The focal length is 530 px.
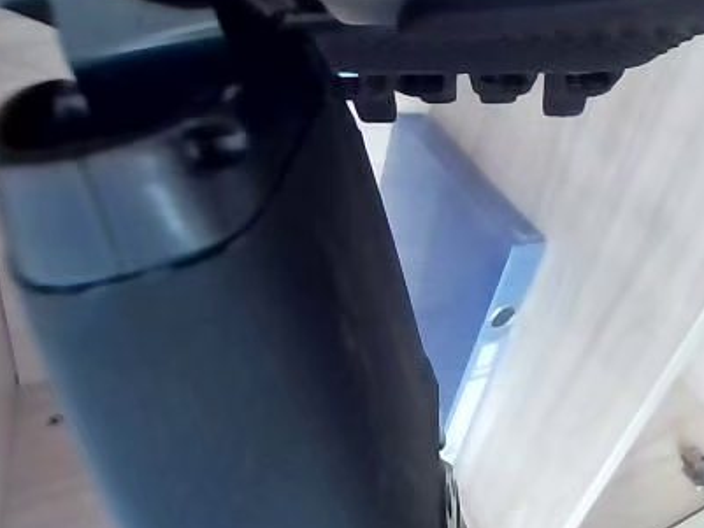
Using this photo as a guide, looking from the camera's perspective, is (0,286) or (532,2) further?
(0,286)

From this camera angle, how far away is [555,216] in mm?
315

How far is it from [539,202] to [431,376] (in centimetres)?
27.1

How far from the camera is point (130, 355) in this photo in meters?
0.054

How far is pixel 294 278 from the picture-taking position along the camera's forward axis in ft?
0.176

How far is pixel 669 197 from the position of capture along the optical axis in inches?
9.56

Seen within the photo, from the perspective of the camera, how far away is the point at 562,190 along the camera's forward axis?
308 mm

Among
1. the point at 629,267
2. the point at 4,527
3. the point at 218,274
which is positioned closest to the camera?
the point at 218,274

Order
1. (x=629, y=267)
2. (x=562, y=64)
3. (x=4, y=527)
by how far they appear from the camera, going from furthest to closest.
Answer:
(x=4, y=527), (x=629, y=267), (x=562, y=64)

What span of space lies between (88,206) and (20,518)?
0.520 m

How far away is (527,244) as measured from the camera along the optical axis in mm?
325

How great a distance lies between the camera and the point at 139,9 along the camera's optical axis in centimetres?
4.8

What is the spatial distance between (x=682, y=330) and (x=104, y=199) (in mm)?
279

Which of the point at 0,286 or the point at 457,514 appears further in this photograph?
the point at 0,286

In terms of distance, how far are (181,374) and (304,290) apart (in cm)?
1.4

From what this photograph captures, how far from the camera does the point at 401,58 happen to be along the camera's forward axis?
7.8 centimetres

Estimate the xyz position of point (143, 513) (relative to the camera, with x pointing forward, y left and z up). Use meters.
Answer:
(0.064, 0.022, -0.027)

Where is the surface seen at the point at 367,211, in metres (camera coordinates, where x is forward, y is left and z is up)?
(0.066, -0.002, 0.006)

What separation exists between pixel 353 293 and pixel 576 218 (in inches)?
10.85

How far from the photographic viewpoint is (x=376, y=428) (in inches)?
2.48

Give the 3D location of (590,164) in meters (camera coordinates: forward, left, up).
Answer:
(0.286, -0.136, 0.057)
